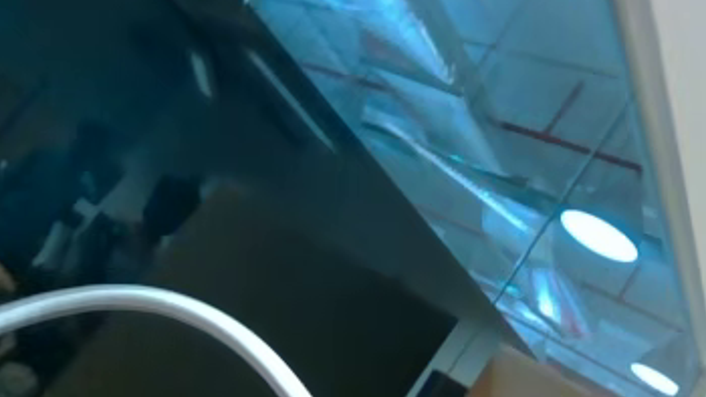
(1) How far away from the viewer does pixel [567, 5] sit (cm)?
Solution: 109.9 centimetres
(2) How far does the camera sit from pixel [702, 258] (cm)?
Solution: 170.9 centimetres
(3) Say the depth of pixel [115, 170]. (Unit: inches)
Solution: 24.0 inches
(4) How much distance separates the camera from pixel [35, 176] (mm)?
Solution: 563 millimetres
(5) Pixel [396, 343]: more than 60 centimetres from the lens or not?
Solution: yep
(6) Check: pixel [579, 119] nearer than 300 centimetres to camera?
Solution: yep
